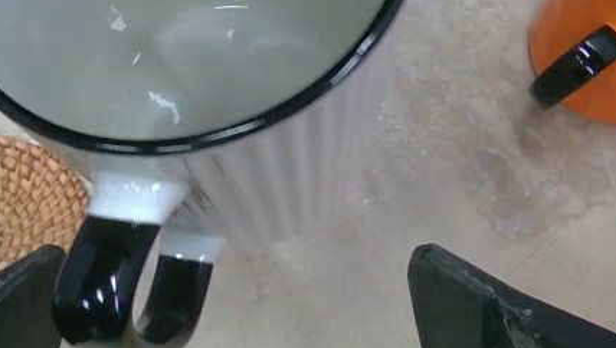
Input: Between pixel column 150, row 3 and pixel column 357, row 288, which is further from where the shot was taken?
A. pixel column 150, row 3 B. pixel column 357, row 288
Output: B
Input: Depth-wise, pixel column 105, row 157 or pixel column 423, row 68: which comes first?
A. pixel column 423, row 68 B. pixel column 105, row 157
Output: B
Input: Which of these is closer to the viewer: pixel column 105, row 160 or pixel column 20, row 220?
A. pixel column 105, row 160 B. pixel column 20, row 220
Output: A
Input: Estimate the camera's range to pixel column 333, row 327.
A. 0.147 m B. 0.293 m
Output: B
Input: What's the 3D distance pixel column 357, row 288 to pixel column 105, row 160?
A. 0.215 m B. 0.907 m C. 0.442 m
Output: A
